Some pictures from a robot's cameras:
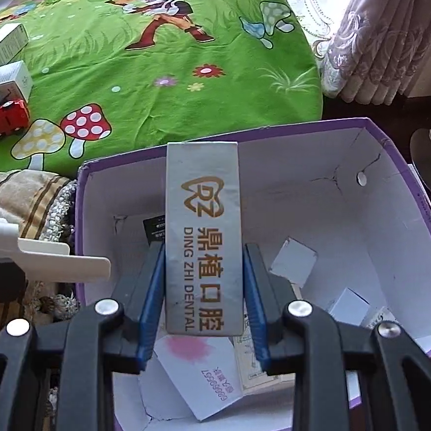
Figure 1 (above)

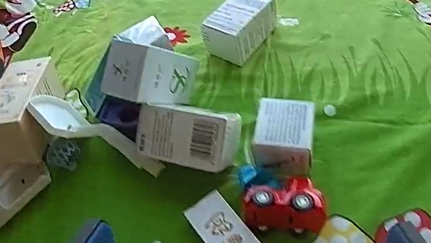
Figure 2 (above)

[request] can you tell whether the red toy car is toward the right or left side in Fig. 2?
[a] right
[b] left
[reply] a
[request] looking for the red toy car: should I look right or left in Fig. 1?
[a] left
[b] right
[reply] a
